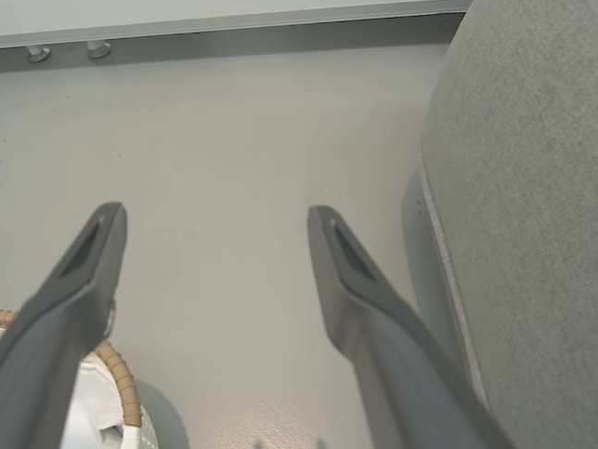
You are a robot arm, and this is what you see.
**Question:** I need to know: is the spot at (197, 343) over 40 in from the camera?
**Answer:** No.

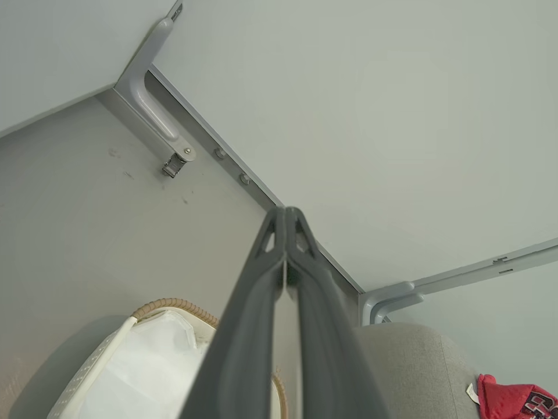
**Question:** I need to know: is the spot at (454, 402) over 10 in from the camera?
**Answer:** Yes.

